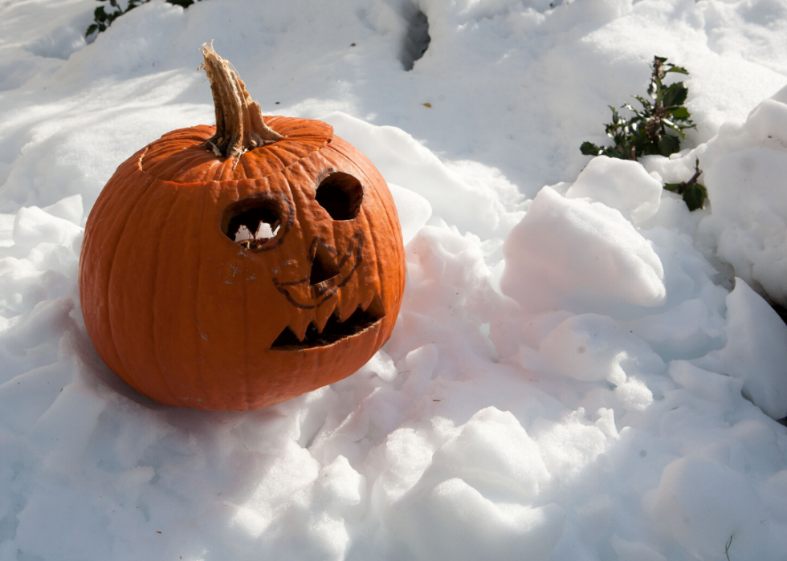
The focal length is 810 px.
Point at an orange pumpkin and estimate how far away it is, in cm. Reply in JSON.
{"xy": [242, 260], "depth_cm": 66.0}
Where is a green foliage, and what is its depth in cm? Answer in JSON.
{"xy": [655, 128], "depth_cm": 107.8}
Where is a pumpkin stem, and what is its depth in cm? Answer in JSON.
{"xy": [233, 110], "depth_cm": 70.8}
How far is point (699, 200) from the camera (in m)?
0.976
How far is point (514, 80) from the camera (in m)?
1.269
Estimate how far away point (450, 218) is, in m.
1.003
